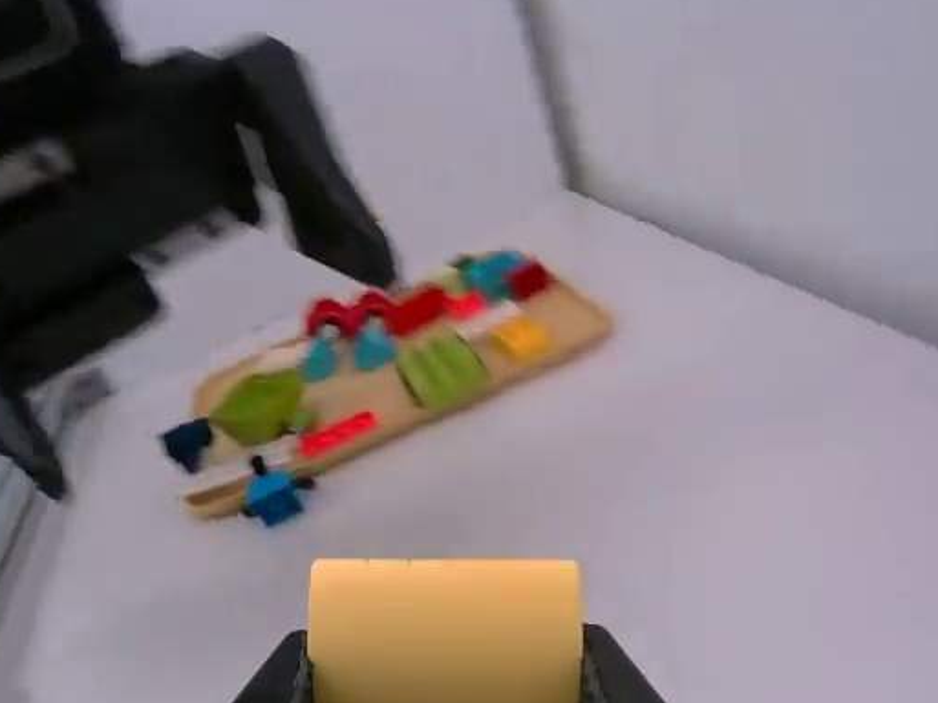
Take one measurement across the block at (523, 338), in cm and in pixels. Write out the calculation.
Actual size ≈ 3.9 cm
Edges: (503, 348), (544, 328)
Size in pixels = sqrt((544 - 503)^2 + (348 - 328)^2) = 46 px
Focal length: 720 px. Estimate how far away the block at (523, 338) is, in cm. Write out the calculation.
Depth = focal length * actual size / size in pixels = 720 * 3.9 / 46 = 61.0 cm
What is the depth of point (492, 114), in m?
0.860
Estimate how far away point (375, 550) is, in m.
0.468
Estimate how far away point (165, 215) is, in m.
0.222
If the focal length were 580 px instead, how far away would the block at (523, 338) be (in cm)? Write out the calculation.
Depth = focal length * actual size / size in pixels = 580 * 3.9 / 46 = 49.2 cm
